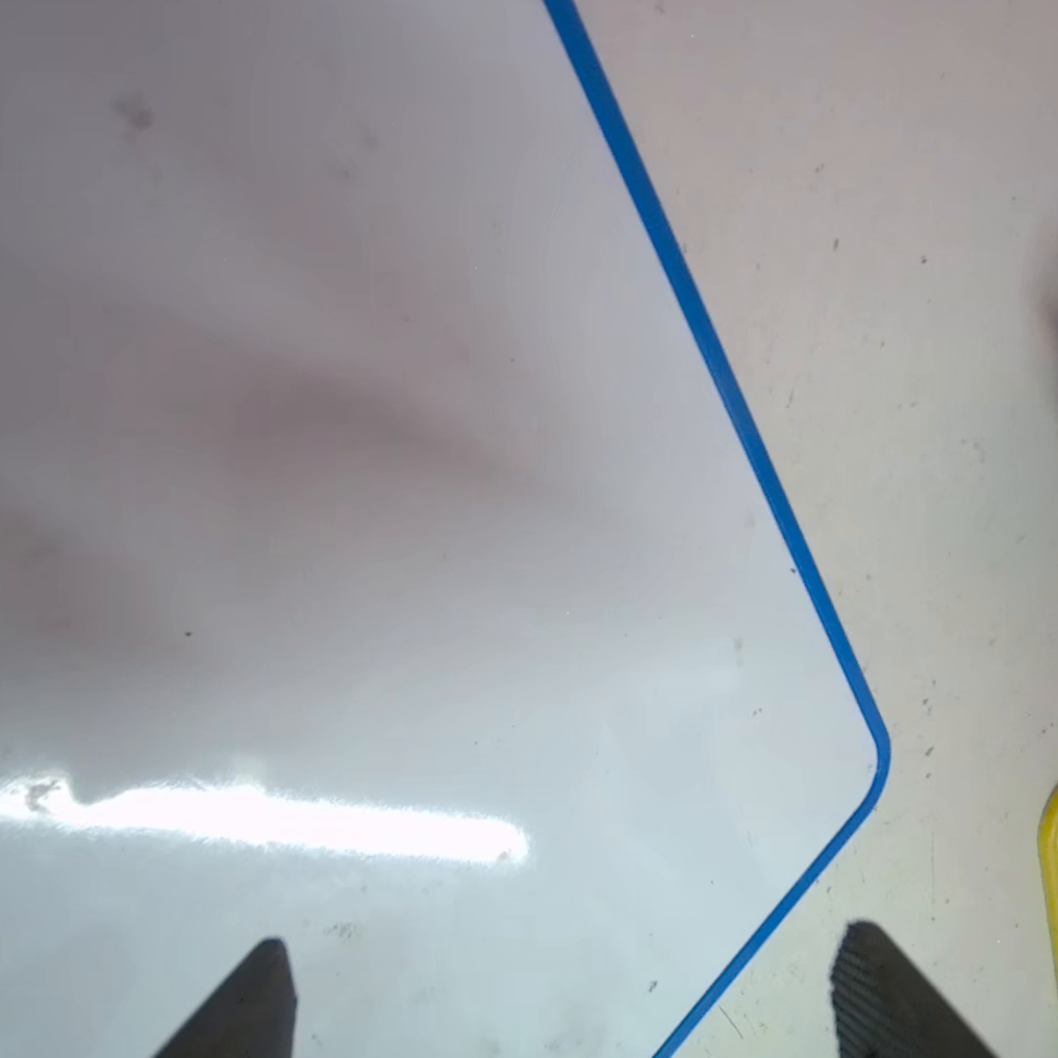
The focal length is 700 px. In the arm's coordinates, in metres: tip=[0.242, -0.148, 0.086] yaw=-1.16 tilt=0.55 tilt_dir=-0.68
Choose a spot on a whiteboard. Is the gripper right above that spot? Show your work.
Whiteboard: at (172, 554)
Where the gripper would land: (384, 757)
Error right in the picture ≈ -0.038 m
Error up in the picture ≈ 0.047 m
Picture right, in the arm's axes = (cos(yaw), sin(yaw)) = (cos(-1.16), sin(-1.16)) = (0.399, -0.917)
Picture up, in the arm's axes = (-sin(yaw), cos(yaw)) = (0.917, 0.399)
Move = error right * picture right + error up * picture up = -0.038 * (0.399, -0.917) + 0.047 * (0.917, 0.399) = (0.028, 0.054) m
Goal = tip + move = (0.242, -0.148) + (0.028, 0.054) = (0.270, -0.094) m
Length of the move = sqrt(0.028^2 + 0.054^2) = 0.061 m
Lined up (within 0.02 m)? 0.061 >= 0.02, so no
